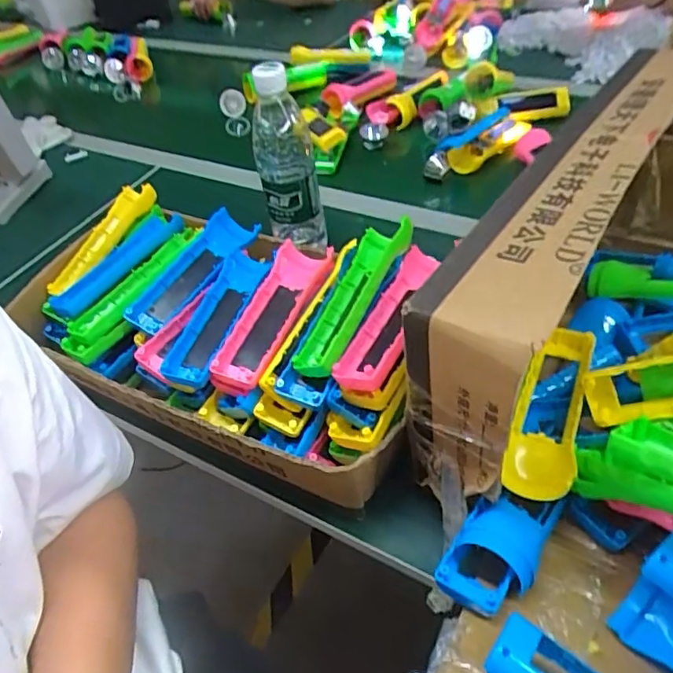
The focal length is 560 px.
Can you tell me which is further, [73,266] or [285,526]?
[285,526]

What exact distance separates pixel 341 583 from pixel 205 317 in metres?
0.94

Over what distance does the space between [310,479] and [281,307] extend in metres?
0.17

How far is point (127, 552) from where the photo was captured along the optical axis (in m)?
0.38

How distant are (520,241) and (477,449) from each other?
134 millimetres

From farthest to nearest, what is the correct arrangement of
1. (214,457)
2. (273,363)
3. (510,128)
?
(510,128) → (214,457) → (273,363)

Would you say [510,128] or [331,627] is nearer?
[510,128]

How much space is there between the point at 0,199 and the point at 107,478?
0.70 m

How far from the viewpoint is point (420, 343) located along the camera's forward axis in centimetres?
33.9

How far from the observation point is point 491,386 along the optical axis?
311 millimetres

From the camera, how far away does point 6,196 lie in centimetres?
88.9

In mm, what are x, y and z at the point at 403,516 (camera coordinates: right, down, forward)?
(55, 148, 455)

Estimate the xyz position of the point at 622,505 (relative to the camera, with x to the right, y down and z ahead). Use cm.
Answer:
(19.7, 11.7, 38.2)

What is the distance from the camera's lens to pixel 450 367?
0.33m

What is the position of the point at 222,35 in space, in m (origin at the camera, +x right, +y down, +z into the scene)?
(-0.297, -0.787, 1.452)

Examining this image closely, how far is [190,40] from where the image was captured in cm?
148.4

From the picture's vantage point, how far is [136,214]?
65.9 centimetres

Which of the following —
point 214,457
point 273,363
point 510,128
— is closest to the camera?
point 273,363

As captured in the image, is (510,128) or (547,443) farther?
(510,128)

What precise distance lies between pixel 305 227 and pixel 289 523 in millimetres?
825

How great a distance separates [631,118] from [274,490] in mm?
413

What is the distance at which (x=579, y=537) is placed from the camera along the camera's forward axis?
392 millimetres

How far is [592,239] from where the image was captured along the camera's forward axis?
1.080 ft
